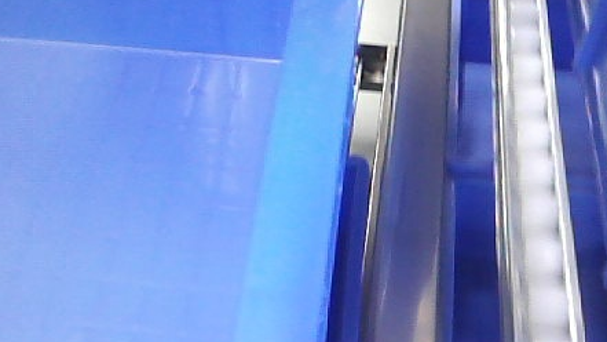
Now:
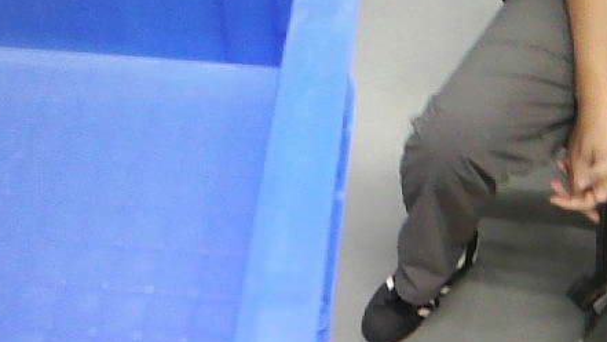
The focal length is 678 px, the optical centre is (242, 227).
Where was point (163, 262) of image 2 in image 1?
[134, 256]
